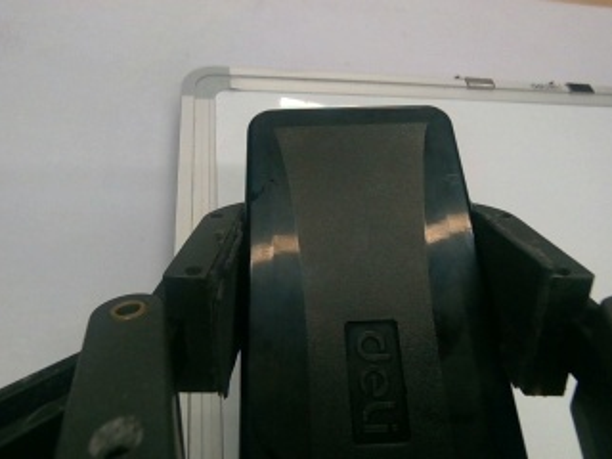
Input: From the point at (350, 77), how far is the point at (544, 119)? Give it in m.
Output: I'd say 0.122 m.
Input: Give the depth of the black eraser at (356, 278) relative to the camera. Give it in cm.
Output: 8.2 cm, roughly.
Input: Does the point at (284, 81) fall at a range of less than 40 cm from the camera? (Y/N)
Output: Y
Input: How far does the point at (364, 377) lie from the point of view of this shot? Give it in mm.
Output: Around 74 mm.
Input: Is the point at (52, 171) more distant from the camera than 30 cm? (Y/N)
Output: N
